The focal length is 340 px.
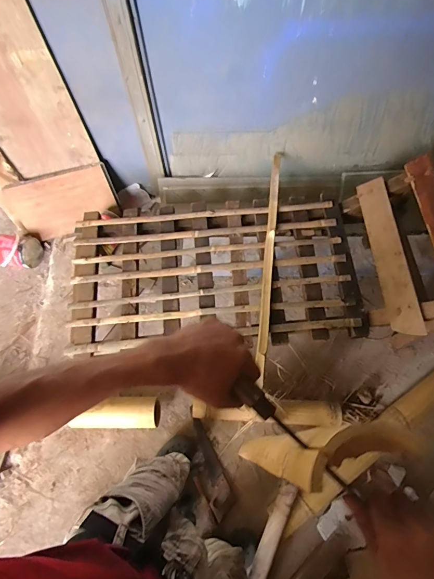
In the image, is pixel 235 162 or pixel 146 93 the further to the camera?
pixel 235 162

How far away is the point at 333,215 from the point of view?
1.397 metres

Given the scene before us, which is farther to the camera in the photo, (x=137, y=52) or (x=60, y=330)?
(x=60, y=330)

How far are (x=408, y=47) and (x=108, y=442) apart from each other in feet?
6.065

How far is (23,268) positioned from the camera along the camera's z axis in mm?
1724

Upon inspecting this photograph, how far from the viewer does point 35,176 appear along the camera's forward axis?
1618 millimetres

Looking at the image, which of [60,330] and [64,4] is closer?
[64,4]

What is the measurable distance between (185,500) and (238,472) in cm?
22.7

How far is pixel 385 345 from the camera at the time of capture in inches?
57.70

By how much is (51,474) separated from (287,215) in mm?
1409

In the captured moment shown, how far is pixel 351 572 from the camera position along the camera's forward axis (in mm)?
1109

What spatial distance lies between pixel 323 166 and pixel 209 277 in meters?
0.778

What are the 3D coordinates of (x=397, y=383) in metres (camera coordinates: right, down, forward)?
(0.766, 0.401, 1.404)

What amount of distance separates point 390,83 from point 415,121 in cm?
20.4

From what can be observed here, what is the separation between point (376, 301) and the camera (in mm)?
1548

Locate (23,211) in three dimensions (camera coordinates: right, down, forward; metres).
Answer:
(-0.954, -0.378, 1.730)

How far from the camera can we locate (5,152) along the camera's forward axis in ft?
4.922

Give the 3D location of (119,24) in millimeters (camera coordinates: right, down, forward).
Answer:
(-313, -852, 1166)

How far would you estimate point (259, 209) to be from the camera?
56.78 inches

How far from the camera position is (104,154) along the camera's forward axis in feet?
5.495

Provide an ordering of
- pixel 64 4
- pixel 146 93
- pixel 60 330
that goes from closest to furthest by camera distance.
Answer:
pixel 64 4
pixel 146 93
pixel 60 330

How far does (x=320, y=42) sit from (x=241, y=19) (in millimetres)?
281

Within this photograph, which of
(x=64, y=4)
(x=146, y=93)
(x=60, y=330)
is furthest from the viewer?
(x=60, y=330)
